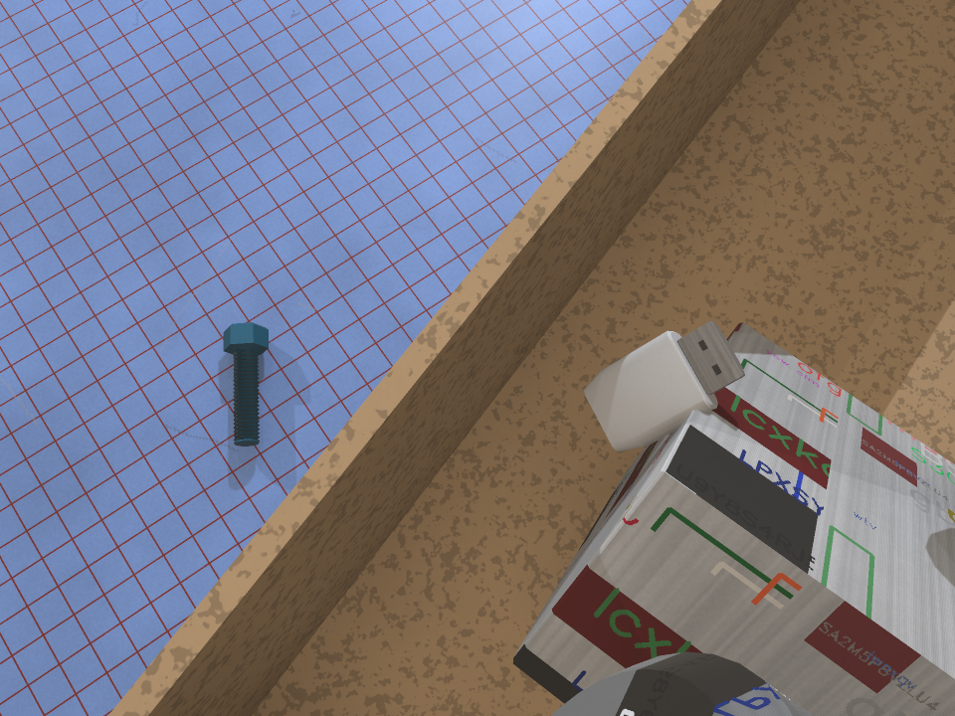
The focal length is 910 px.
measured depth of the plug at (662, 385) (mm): 204
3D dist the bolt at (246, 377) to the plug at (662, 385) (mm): 140
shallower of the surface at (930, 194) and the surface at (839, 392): surface at (839, 392)
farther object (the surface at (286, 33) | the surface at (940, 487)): surface at (286, 33)
